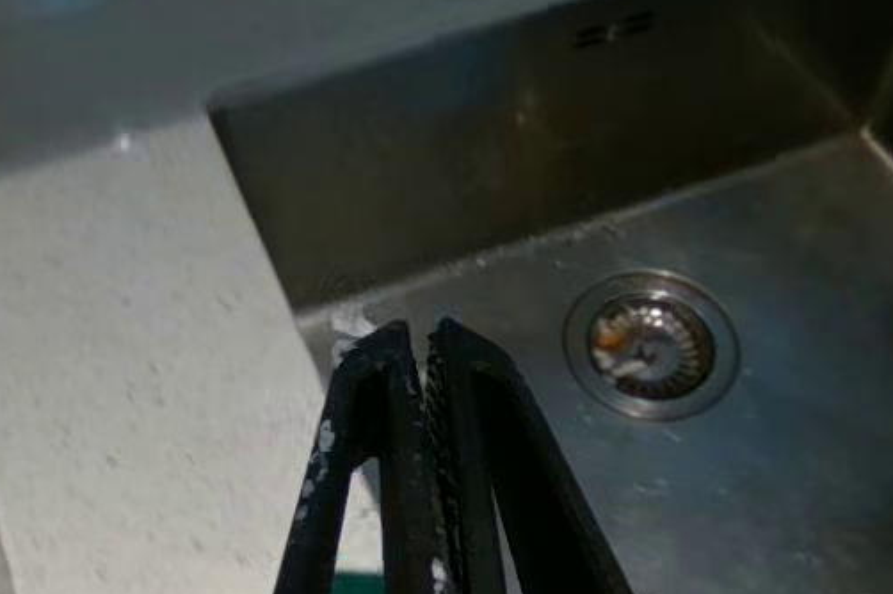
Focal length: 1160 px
**Question:** Ignore everything else; how wide is the drain seen at (x=648, y=326), in centimetres?
**Answer:** approximately 11cm

